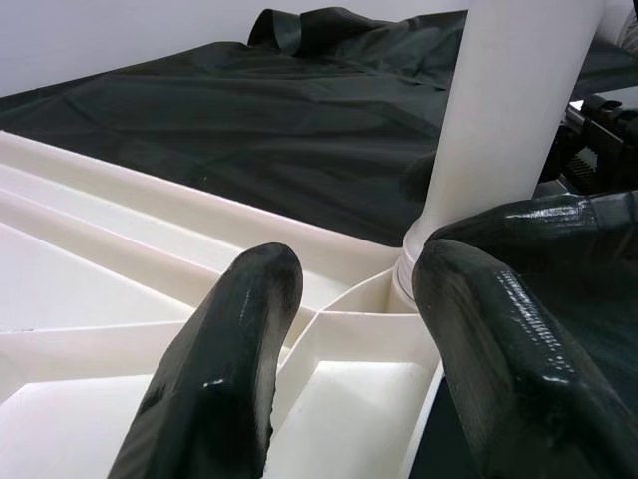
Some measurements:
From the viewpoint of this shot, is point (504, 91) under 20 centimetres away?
yes

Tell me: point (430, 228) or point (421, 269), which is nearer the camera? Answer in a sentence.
Point (421, 269) is nearer.

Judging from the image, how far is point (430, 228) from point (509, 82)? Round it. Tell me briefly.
Around 6 centimetres.

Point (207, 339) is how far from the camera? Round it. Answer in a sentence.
I'd estimate 6 centimetres.

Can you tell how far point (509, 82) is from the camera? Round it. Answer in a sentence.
Point (509, 82) sits about 12 centimetres away.

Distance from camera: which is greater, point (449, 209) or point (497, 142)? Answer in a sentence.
That's point (449, 209).

